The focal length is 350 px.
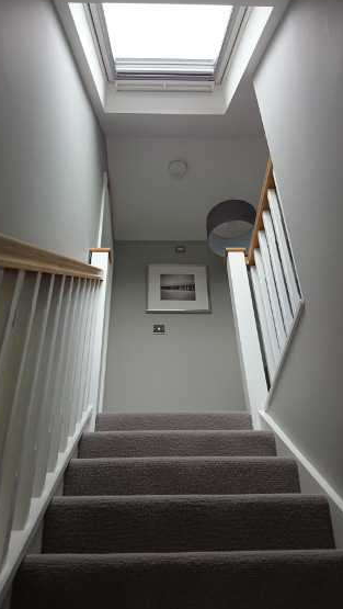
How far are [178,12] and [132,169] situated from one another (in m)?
1.39

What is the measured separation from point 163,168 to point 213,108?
2.62 feet

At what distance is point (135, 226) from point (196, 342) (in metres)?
1.60

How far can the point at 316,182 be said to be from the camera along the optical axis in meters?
1.35

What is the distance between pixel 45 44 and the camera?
5.27 feet

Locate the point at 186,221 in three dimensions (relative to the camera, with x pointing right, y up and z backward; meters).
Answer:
(0.19, 1.02, -4.23)

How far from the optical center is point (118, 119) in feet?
9.96

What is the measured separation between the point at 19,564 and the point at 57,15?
2.43 metres

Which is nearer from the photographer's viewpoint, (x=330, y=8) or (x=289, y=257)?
(x=330, y=8)

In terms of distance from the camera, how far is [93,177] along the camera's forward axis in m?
2.68

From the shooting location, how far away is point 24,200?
128 cm

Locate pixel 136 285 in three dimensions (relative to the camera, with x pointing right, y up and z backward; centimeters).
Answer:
(-42, 22, -416)

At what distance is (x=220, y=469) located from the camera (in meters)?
1.36

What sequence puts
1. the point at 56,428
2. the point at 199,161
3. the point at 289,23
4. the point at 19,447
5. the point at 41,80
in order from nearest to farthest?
the point at 19,447 → the point at 56,428 → the point at 41,80 → the point at 289,23 → the point at 199,161

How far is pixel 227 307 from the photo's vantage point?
412 centimetres

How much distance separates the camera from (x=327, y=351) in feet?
4.14

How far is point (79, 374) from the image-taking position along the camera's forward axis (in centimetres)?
162

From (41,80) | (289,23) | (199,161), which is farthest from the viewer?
(199,161)

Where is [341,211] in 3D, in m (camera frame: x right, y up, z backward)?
(0.57, 0.31, -1.16)

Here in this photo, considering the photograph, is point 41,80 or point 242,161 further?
point 242,161

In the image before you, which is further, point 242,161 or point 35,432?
point 242,161

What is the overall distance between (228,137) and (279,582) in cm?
337

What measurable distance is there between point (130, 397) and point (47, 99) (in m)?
2.82
